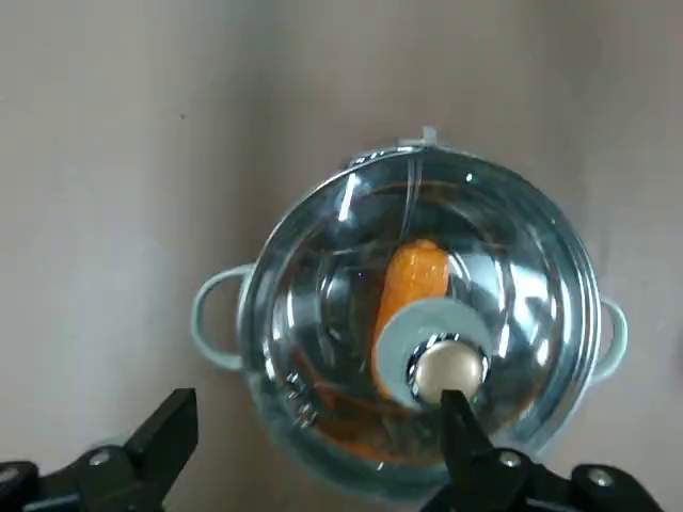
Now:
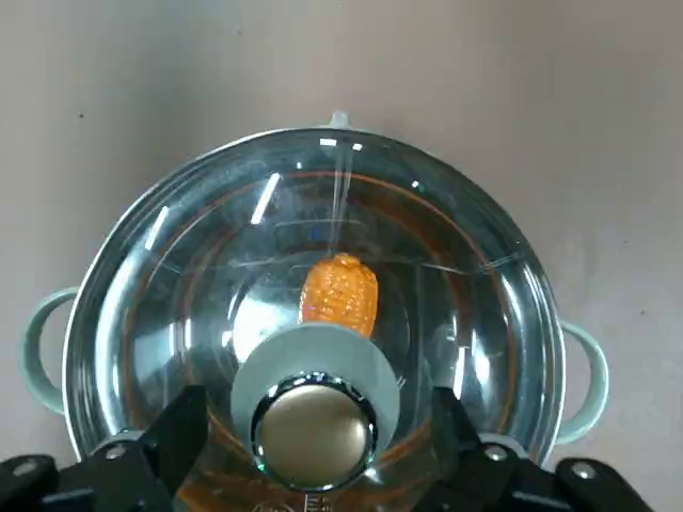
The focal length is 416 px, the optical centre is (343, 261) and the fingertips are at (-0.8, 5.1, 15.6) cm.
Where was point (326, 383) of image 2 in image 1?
[454, 339]
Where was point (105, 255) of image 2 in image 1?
[260, 262]
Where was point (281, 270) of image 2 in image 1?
[361, 254]
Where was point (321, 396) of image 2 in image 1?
[454, 347]
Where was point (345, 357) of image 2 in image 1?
[462, 322]
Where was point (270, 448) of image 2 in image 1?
[426, 382]
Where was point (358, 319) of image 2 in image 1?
[438, 292]
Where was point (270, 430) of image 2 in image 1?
[423, 372]
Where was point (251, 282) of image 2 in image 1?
[336, 265]
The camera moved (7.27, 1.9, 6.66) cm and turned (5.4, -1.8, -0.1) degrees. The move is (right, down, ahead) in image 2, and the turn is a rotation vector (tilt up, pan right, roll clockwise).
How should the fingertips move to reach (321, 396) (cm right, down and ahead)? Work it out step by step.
Match in image 1: (454, 347)
Lens distortion: small
Without the rotation = (454, 347) rotated by (-5.4, 1.8, 0.1) degrees = (471, 390)
Parallax in x = 471 - 321 = 150 px
Pixels from centre = 471 - 343 = 128 px
Depth = (focal length · move right - pixels from centre · move ahead) / parallax = (416 · 7.27 - 128 · 6.66) / 150 = (3024.32 - 852.48) / 150 = 2171.84 / 150 = 14.5 cm
Right of the camera = (x - centre x) · depth / focal length = (321 - 343) · 14.5 / 416 = -0.8 cm
Down from the camera = (y - centre y) · depth / focal length = (396 - 261) · 14.5 / 416 = 4.7 cm
From the fingertips = (right, down, depth) - fingertips = (-0.8, 4.7, 14.5) - (-0.8, 5.1, 15.6) = (0.0, -0.4, -1.1) cm
If I closed now, would that point be between the fingertips? yes
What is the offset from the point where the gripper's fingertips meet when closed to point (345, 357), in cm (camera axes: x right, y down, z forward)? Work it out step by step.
Match in image 1: (462, 322)
Lens distortion: small
Without the rotation = (462, 322) rotated by (-5.4, 1.8, 0.1) degrees = (479, 364)
Parallax in x = 479 - 345 = 134 px
Pixels from centre = 479 - 343 = 136 px
Depth = (focal length · move right - pixels from centre · move ahead) / parallax = (416 · 7.27 - 136 · 6.66) / 134 = (3024.32 - 905.76) / 134 = 2118.56 / 134 = 15.8 cm
Right of the camera = (x - centre x) · depth / focal length = (345 - 343) · 15.8 / 416 = 0.1 cm
Down from the camera = (y - centre y) · depth / focal length = (357 - 261) · 15.8 / 416 = 3.6 cm
From the fingertips = (right, down, depth) - fingertips = (0.1, 3.6, 15.8) - (-0.8, 5.1, 15.6) = (0.9, -1.5, 0.2) cm
If I closed now, would that point be between the fingertips? maybe
